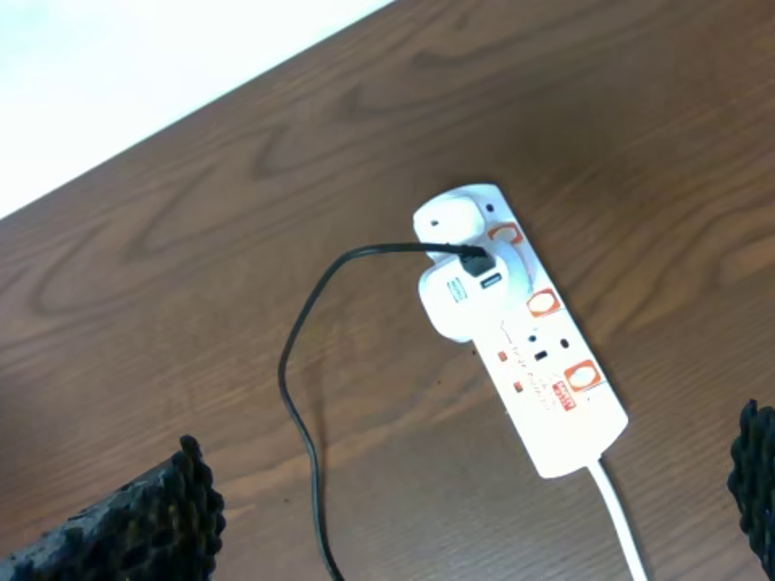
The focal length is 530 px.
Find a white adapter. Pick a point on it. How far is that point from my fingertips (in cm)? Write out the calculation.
Where the fingertips would meet: pixel (455, 480), depth ≈ 9.5 cm
White adapter: pixel (491, 300), depth ≈ 31.9 cm
Forward = object depth - fingertip depth = 31.9 - 9.5 = 22.4 cm
Right of the fingertips ≈ 2.1 cm
Down from the fingertips ≈ -2.7 cm
Total distance = √(forward² + right² + down²) = √(22.4² + 2.1² + (-2.7)²) = 22.7 cm
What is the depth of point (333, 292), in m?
0.406
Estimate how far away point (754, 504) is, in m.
0.088
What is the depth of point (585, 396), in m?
0.326
